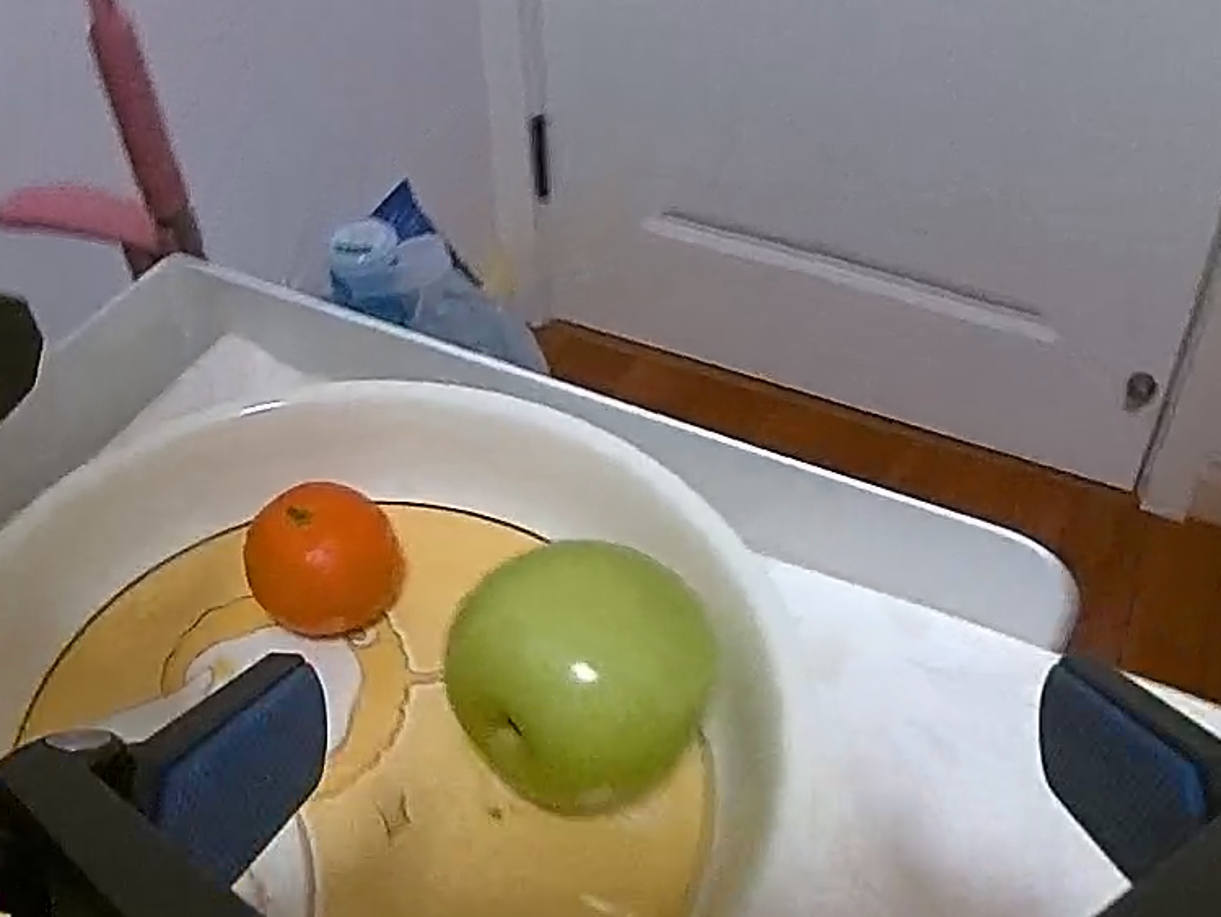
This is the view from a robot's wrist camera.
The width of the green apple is 5.3 centimeters.
